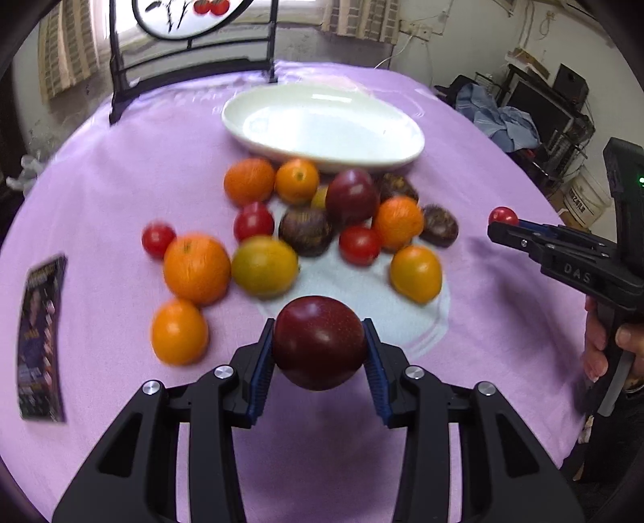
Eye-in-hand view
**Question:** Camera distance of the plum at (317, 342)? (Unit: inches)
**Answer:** 4 inches

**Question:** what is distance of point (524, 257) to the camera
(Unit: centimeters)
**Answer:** 22 centimeters

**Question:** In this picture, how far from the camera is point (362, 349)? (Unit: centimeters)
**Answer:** 10 centimeters

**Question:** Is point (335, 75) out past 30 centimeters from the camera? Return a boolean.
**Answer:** true

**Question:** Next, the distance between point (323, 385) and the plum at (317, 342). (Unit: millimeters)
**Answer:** 21 millimeters

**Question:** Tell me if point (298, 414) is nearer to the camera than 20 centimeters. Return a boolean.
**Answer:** true

